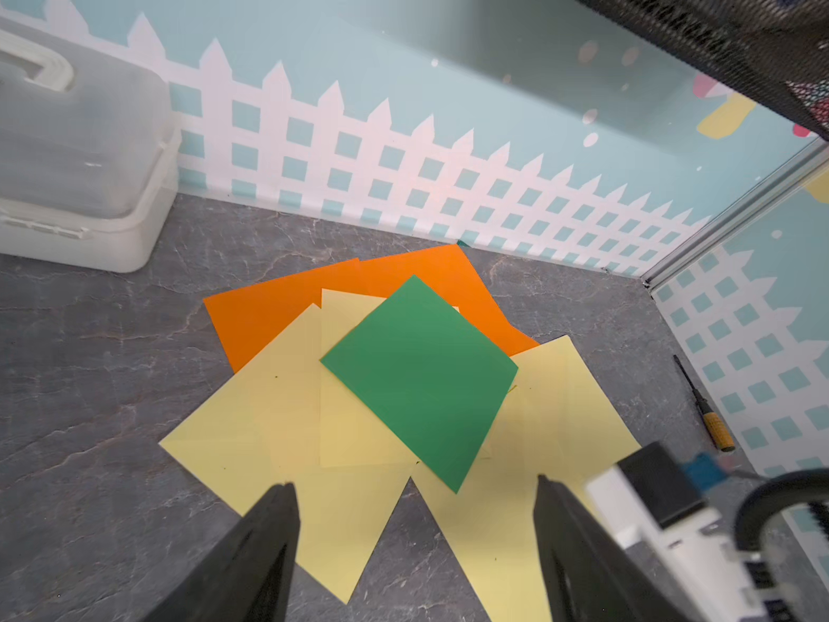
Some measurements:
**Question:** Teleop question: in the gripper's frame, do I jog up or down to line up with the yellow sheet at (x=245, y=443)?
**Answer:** down

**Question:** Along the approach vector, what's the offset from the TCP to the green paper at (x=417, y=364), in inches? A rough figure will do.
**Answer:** 11 in

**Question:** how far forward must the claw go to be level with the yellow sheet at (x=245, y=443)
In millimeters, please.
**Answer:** 168 mm

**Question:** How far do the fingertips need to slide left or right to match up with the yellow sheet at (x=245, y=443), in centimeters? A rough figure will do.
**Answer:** 15 cm left

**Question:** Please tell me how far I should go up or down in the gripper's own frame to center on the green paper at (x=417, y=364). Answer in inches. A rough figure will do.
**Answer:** 6 in down

